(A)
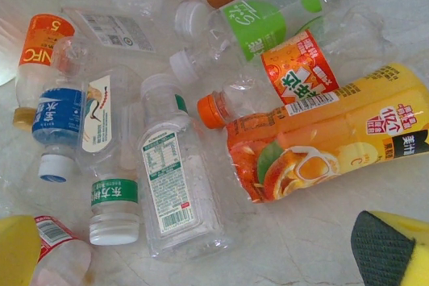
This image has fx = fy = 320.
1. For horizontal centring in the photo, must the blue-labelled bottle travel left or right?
right
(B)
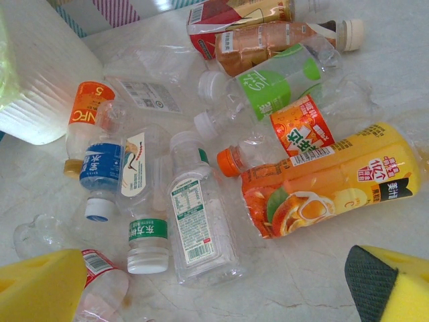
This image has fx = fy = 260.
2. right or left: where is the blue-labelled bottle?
left
